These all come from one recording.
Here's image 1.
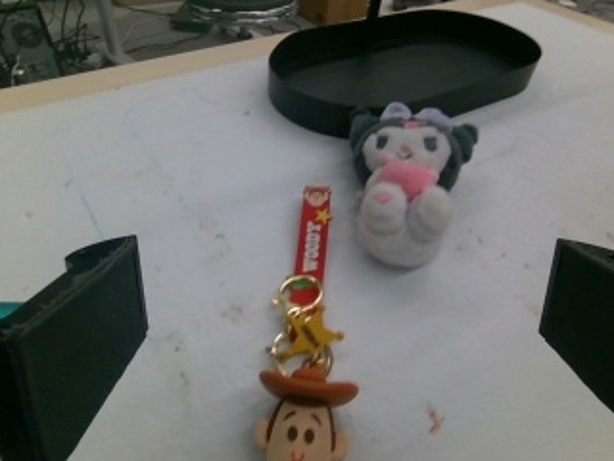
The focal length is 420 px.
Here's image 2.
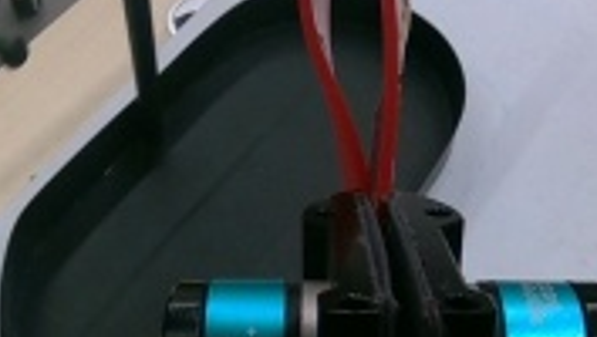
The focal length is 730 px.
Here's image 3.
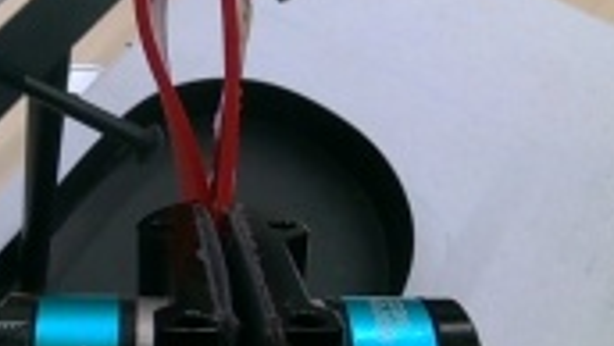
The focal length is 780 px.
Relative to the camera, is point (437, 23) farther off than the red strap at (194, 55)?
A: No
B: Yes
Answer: B
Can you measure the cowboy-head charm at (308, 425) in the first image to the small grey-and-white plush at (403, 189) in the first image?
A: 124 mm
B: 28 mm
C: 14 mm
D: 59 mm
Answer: A
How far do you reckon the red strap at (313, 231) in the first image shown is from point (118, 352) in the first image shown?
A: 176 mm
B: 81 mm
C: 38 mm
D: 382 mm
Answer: A
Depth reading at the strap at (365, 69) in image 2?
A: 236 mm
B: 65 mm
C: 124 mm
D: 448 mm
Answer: D
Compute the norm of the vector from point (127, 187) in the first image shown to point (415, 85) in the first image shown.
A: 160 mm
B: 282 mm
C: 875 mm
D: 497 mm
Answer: B
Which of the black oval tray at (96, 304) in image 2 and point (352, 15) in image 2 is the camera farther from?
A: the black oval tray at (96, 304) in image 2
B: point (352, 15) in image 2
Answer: B
